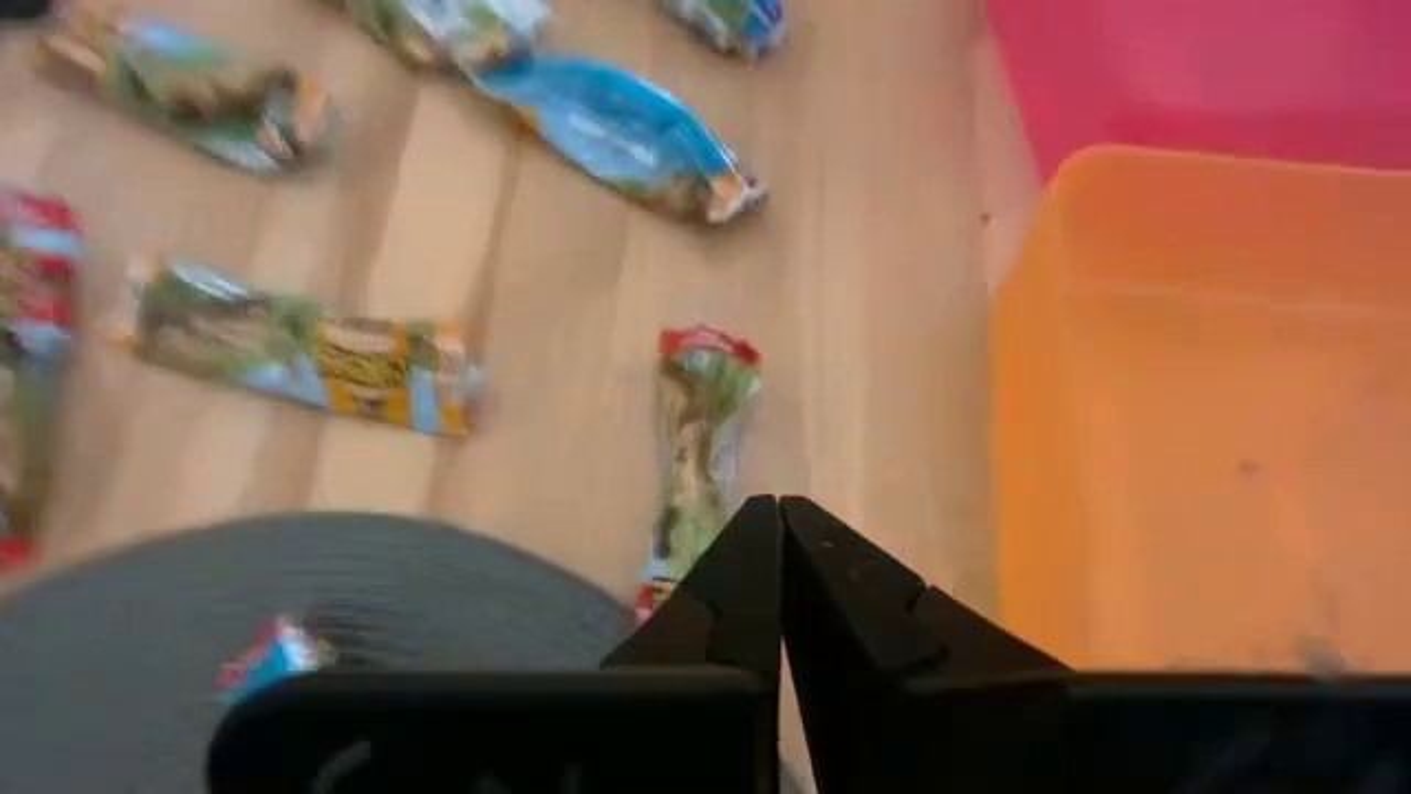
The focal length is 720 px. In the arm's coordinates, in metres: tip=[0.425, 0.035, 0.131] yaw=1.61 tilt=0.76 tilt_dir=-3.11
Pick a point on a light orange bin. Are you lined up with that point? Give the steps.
Light orange bin: at (1202, 320)
Spot straight below the gripper: (739, 616)
Gap right in the image: about 0.176 m
Gap up in the image: about 0.106 m
Image right, in the arm's axes = (cos(yaw), sin(yaw)) = (cos(1.61), sin(1.61)) = (-0.039, 0.999)
Image up, in the arm's axes = (-sin(yaw), cos(yaw)) = (-0.999, -0.039)
Move = gap right * image right + gap up * image up = 0.176 * (-0.039, 0.999) + 0.106 * (-0.999, -0.039) = (-0.113, 0.172) m
New position = tip + move = (0.425, 0.035) + (-0.113, 0.172) = (0.312, 0.207) m
Length of the move = sqrt((-0.113)^2 + 0.172^2) = 0.206 m
Lined up (within 0.02 m)? 0.206 >= 0.02, so no
